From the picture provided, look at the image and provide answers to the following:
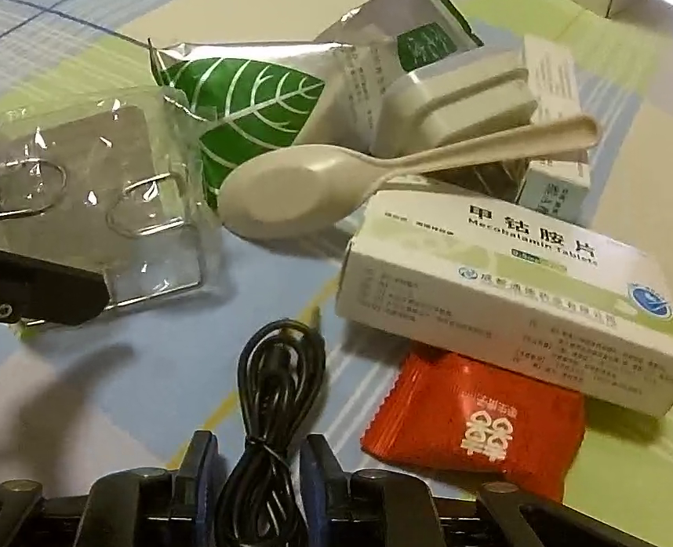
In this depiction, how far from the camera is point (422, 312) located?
17.6 cm

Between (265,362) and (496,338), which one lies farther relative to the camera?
(496,338)

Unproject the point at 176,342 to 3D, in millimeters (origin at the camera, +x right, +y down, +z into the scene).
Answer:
(-53, 23, 189)

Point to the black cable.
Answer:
(272, 456)

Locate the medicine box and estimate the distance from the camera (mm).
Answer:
[511, 291], 170 mm

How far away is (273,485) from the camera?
12.5 centimetres

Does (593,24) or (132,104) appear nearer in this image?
(132,104)

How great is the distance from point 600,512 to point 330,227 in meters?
0.145

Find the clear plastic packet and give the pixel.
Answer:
(96, 205)

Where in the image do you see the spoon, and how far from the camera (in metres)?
[339, 181], 0.204 metres

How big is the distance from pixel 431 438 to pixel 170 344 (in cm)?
9.0

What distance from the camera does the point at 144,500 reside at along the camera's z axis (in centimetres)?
8.5

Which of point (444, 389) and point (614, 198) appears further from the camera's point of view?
point (614, 198)

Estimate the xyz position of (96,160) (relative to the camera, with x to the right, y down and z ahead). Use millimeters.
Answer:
(-71, -35, 163)

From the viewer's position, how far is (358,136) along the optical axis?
0.245m

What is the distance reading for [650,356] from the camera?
6.45 inches

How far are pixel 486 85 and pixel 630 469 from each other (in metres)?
0.148

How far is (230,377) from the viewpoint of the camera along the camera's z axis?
183 millimetres

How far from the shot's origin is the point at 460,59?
212 millimetres

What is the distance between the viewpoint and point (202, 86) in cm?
22.7

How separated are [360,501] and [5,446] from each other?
0.123m

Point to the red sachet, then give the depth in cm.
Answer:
[476, 424], 16.1 cm
